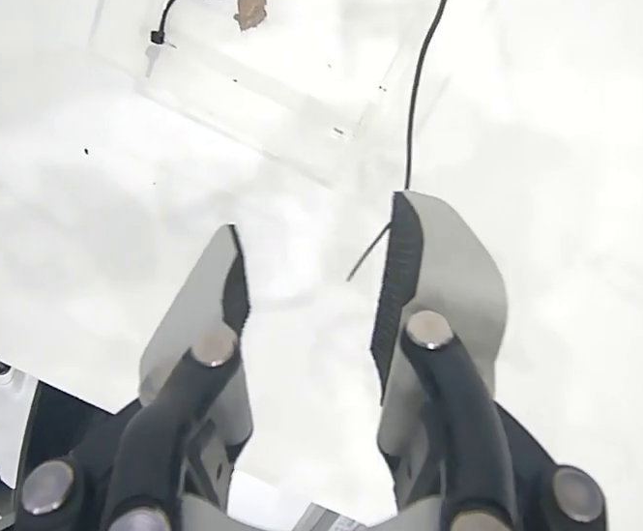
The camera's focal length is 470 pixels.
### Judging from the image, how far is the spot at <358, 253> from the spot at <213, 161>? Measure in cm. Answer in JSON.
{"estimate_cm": 7.7}

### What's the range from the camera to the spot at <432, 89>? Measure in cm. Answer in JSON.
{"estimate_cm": 17.4}

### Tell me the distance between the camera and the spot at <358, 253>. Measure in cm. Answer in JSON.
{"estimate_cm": 21.4}

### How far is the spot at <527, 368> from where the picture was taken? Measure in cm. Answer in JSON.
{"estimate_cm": 23.2}

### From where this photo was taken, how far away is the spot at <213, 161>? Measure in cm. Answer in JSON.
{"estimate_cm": 20.0}

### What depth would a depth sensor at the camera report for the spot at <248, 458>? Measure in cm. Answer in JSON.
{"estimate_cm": 28.7}

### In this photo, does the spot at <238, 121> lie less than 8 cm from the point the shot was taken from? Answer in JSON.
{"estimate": false}

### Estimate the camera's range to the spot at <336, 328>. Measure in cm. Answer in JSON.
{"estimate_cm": 23.5}

